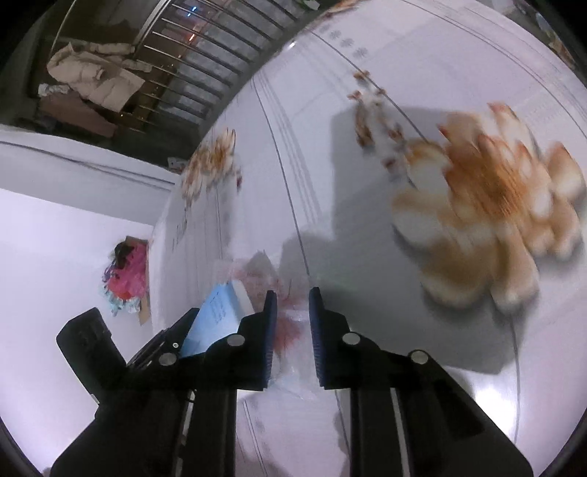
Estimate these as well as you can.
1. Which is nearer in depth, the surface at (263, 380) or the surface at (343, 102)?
the surface at (263, 380)
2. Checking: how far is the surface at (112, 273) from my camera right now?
1.021 m
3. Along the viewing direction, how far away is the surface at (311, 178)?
0.152 m
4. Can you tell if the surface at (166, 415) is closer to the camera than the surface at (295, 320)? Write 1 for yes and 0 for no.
1
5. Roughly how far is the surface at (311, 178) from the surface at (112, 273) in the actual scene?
1.398 m
